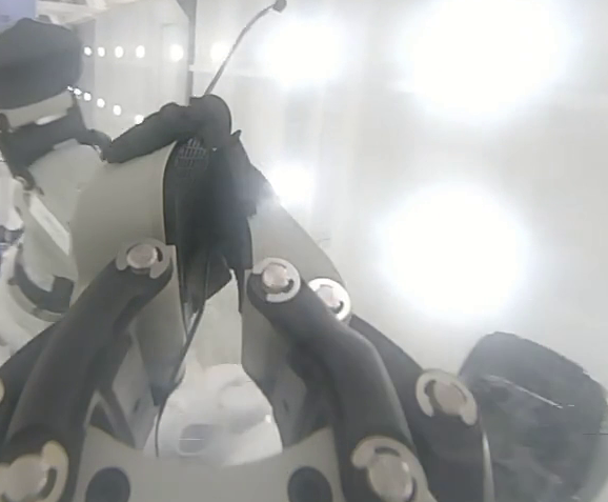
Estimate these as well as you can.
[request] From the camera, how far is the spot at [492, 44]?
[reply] 4.145m, roughly.
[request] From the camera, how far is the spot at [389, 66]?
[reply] 4.757m, roughly.
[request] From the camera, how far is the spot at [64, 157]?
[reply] 0.226m, roughly.
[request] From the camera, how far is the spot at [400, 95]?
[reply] 4.724m, roughly.
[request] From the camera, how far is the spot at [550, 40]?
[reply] 3.893m, roughly.
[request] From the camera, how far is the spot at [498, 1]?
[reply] 4.055m, roughly.
